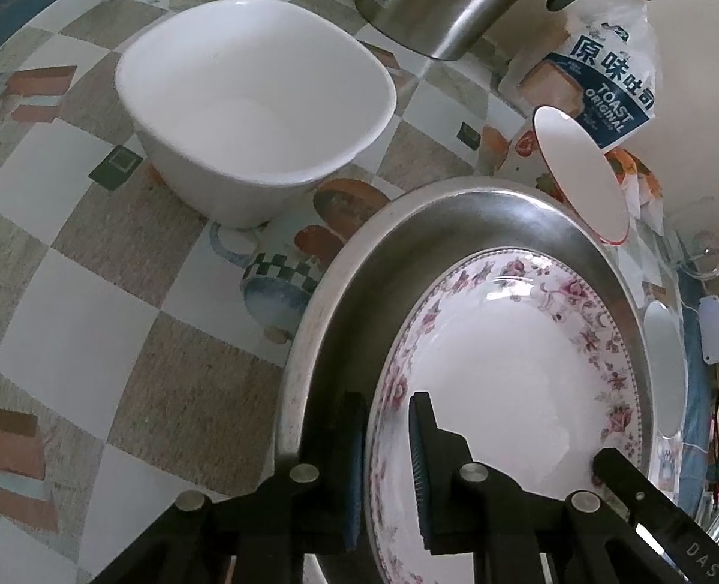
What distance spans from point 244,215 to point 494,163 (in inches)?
8.09

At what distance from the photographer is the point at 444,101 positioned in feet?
0.87

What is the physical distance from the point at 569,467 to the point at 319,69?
0.804ft

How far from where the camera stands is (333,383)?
0.11 m

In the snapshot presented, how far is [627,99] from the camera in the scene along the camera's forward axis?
23.8 cm

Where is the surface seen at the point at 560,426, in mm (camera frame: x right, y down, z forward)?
(106, 71, 164)

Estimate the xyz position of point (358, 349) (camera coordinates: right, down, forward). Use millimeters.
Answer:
(0, 18, 116)

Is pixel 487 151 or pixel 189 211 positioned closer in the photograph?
pixel 189 211

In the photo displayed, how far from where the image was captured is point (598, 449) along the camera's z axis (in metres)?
0.16

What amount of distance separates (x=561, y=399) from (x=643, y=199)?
0.38m

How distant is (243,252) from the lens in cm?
16.5

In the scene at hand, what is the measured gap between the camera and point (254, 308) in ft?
0.52

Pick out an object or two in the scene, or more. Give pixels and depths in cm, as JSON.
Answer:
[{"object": "wide steel basin", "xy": [338, 304], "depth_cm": 11.0}, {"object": "white square bowl", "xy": [259, 96], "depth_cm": 18.8}]

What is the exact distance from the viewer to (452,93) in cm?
27.5

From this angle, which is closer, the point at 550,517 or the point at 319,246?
the point at 550,517

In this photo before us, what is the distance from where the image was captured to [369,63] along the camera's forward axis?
0.497ft

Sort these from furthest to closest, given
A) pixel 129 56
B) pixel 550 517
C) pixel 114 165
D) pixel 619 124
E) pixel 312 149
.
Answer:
pixel 619 124, pixel 312 149, pixel 114 165, pixel 129 56, pixel 550 517

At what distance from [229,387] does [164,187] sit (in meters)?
0.10
